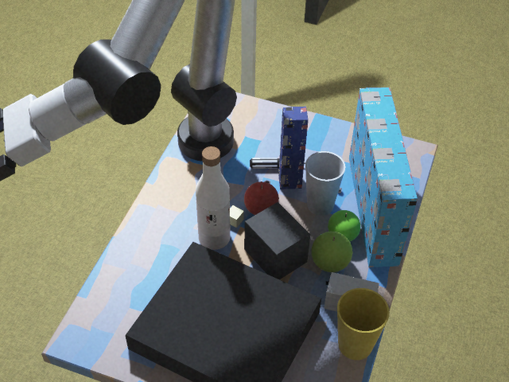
Q: Pick the farther one: the screwdriver at column 265, row 163 or the cup at column 363, row 317.
A: screwdriver
Q: Give me the depth of the bottle at column 212, row 202. Report lengths in m. Just the number.
A: 1.35
Q: how far between the bottle at column 212, row 202 and the cup at column 363, row 317
Report lengths in m. Just the number.
A: 0.32
Q: Which sits in front relative to the camera, point column 460, row 228 or the box at column 293, row 146?
A: box at column 293, row 146
Q: I'd like the distance from the camera to point column 320, row 364. Report lengths in m. Just the number.
A: 1.31
